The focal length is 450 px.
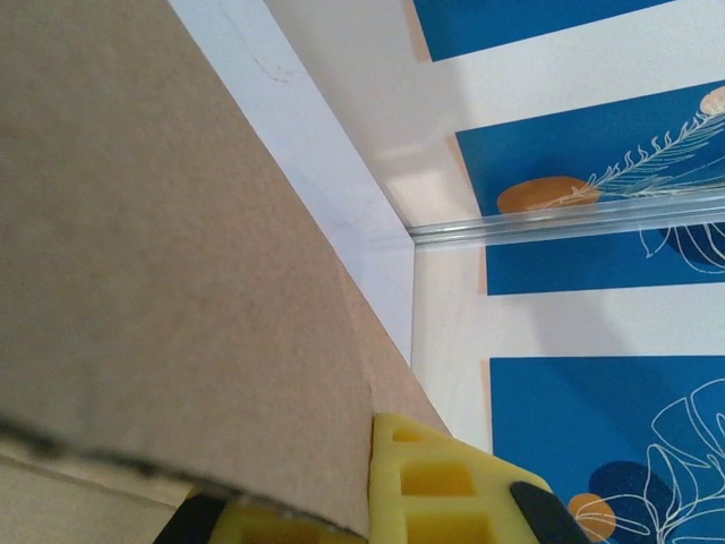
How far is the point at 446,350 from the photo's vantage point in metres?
0.79

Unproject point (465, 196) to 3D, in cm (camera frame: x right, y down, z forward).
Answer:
(17.0, -12.5, 74.3)

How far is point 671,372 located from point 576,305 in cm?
16.2

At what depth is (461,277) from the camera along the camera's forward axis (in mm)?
823

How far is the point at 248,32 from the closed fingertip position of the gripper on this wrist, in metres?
0.39

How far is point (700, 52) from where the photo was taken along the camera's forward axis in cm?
45.5

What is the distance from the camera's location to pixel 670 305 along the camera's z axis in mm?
684

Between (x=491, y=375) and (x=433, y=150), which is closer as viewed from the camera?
(x=433, y=150)

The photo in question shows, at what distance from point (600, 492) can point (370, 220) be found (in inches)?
20.17

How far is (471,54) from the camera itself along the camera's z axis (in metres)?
0.47

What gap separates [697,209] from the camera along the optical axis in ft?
2.28

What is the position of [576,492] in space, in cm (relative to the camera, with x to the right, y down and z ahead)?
(31.2, 32.4, 64.7)

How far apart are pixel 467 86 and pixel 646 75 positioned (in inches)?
7.60

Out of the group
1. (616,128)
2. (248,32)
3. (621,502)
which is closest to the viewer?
(248,32)

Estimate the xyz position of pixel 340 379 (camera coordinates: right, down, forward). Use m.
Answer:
(-0.004, 0.018, 0.074)

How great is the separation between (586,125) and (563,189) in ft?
0.52

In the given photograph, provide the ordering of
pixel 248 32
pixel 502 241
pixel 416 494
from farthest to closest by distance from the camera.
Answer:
pixel 502 241 > pixel 248 32 > pixel 416 494

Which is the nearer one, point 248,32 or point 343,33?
point 248,32

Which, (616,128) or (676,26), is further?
(616,128)

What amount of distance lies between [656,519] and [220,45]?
2.527 ft

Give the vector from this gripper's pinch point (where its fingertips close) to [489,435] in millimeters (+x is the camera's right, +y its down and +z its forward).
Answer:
(203, 230, 621)

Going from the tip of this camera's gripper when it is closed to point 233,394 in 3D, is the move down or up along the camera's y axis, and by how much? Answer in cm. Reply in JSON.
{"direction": "up", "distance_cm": 2.2}

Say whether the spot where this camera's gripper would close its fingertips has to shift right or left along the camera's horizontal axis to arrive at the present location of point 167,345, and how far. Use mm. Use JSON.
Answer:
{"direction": "left", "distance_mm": 20}

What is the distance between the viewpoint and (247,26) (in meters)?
0.38

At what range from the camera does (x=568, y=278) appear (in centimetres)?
75.3

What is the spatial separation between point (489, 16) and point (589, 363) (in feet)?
1.74

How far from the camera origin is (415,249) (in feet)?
2.83
